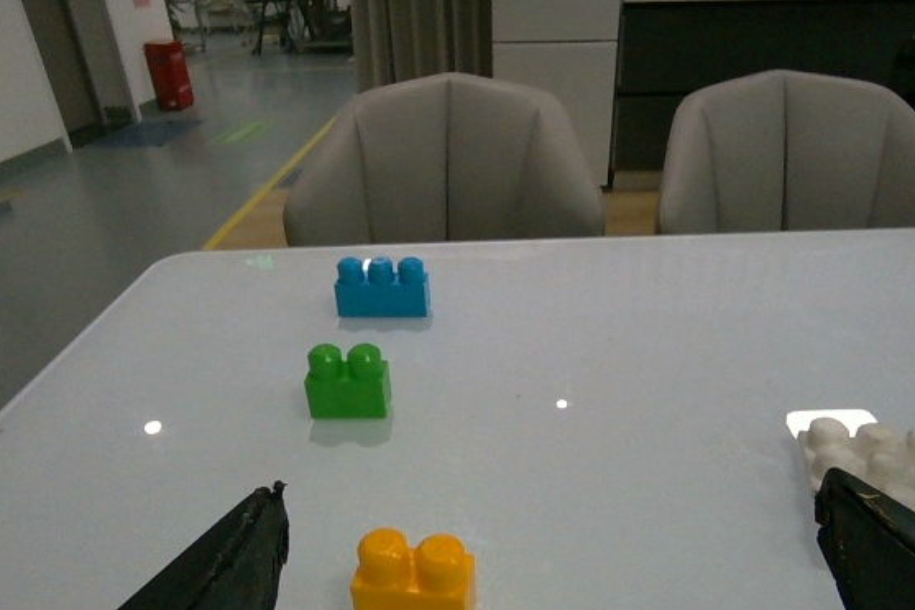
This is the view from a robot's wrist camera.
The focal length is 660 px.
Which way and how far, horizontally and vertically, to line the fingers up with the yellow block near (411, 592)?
4.3cm to the left; 22.4cm down

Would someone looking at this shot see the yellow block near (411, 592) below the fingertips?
yes

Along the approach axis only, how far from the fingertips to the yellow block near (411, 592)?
15.8cm

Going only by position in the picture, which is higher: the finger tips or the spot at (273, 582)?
the finger tips

